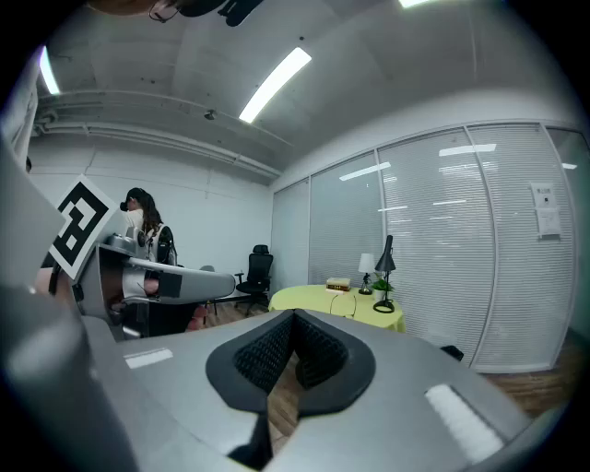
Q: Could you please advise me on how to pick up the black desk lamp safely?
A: Grip it gently, keeping it upright.
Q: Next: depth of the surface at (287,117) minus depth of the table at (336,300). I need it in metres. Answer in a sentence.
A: It's 1.17 m farther away.
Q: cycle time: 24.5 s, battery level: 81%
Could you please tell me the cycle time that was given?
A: The cycle time given is 24.5 s.
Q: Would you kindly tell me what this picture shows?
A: It shows a gripper with dark textured fingers in the foreground, with a room behind it containing a yellow-green table, a black office chair, a person in a dark cap and partitions with horizontal blinds.
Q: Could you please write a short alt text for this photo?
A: A wide-angle view past a gripper's black fingers into an office-like room with glass partitions.
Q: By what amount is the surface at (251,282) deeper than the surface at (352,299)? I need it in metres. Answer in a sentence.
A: It's 1.50 m deeper.
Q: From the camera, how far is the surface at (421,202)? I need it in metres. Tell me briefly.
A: Estimated at 1.07 m.
